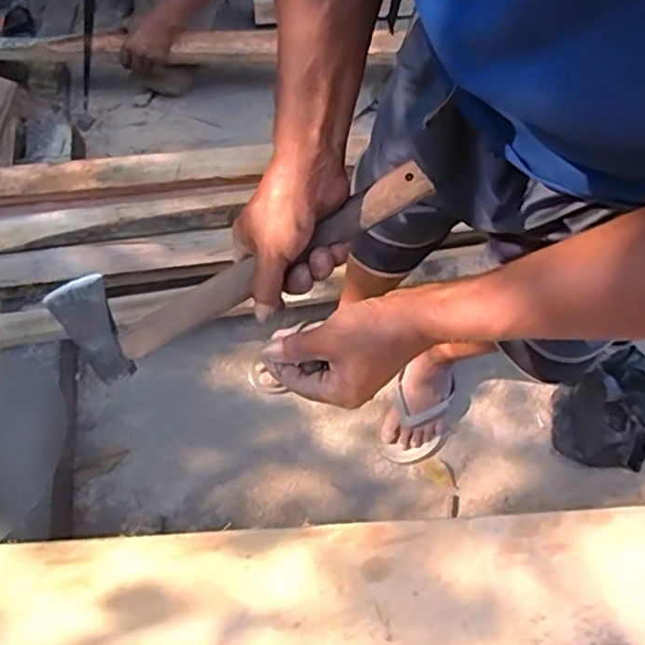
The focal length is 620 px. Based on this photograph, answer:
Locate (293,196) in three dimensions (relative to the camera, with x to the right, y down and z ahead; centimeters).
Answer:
(-2.2, -9.7, 46.5)

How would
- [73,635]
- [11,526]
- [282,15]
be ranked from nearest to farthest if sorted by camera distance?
[282,15]
[73,635]
[11,526]

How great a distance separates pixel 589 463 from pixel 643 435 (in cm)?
10.1

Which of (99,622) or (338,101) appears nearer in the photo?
(338,101)

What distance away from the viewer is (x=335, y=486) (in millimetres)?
1131

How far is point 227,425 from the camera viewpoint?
116.3 cm

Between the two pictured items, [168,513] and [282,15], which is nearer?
[282,15]

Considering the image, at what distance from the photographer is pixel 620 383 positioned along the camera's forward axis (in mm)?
1122

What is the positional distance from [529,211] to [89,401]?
886mm

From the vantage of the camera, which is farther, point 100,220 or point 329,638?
point 100,220

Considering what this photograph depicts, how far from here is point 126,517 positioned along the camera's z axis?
1.080 metres

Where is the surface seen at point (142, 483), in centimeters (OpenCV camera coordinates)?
(-31.9, 28.0, 111.2)

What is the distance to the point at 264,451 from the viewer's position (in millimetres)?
1147

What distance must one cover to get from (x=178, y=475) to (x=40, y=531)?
239 mm

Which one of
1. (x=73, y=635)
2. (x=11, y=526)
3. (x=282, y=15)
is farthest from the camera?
(x=11, y=526)

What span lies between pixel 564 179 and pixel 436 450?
2.362 ft

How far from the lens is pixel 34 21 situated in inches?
56.69

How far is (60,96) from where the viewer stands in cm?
140.2

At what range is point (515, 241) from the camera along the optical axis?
26.12 inches

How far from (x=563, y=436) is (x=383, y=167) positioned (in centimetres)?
69.6

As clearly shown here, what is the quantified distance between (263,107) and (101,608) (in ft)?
3.563

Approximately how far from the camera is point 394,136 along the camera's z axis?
26.71 inches

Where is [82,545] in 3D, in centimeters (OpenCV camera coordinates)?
(-23.0, 21.1, 60.3)
